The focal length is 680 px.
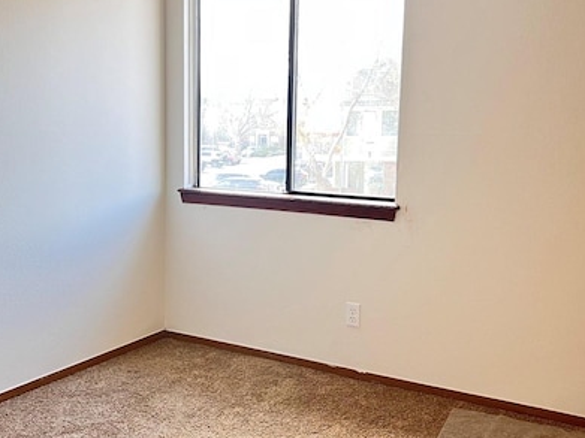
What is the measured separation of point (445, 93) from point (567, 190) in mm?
629

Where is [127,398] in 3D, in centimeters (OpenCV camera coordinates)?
(-72, 79, 295)

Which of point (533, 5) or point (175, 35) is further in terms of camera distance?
point (175, 35)

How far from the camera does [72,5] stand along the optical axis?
3.00 metres

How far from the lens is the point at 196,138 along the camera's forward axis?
144 inches

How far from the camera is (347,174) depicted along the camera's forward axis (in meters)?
3.24

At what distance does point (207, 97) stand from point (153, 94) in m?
0.29

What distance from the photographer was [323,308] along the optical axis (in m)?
3.32

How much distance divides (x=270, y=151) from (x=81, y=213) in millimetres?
978

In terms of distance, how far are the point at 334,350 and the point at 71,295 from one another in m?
1.29

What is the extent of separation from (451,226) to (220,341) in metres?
1.41

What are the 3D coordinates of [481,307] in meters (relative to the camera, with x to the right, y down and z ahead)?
(0.80, 0.38, 2.95)

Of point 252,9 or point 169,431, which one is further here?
point 252,9

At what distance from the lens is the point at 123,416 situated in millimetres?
2766

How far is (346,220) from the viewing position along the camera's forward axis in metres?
3.20

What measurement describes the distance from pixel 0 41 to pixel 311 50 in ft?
4.61

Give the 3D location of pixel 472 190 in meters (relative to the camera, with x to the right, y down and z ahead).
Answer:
(0.75, -0.12, 2.90)

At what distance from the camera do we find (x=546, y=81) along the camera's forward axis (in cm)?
271

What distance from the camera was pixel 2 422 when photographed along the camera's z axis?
266 cm

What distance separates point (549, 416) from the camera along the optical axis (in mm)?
2862

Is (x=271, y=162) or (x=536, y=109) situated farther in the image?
(x=271, y=162)
